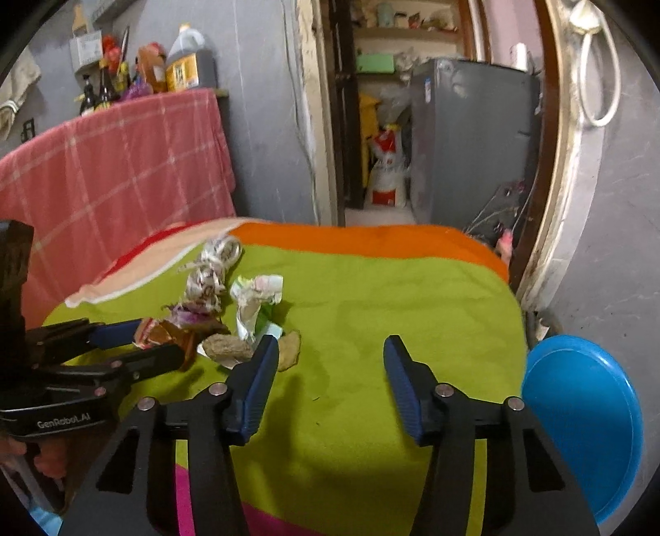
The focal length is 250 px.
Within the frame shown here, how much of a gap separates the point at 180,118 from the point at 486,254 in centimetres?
57.6

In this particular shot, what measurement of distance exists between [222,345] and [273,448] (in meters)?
0.069

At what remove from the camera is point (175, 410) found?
0.065 meters

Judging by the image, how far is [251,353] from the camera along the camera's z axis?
14.9 cm

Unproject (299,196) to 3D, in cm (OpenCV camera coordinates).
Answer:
(-7.8, -21.7, 68.1)

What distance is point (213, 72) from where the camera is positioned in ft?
1.499

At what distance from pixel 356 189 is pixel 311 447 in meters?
1.486

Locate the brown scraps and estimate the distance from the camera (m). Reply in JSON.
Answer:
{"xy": [231, 349], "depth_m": 0.143}

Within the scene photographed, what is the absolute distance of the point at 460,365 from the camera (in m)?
0.124

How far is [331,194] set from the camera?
0.690 meters

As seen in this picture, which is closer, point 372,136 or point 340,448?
point 340,448

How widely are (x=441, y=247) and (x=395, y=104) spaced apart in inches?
57.49

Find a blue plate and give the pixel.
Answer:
(586, 429)

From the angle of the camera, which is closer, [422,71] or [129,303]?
[129,303]

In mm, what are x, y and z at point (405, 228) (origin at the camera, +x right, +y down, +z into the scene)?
(87, -52, 273)

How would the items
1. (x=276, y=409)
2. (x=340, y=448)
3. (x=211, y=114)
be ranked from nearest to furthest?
(x=340, y=448), (x=276, y=409), (x=211, y=114)

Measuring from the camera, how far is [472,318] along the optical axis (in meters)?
0.150

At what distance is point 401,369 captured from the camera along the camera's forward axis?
0.091m

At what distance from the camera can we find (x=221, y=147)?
532 millimetres
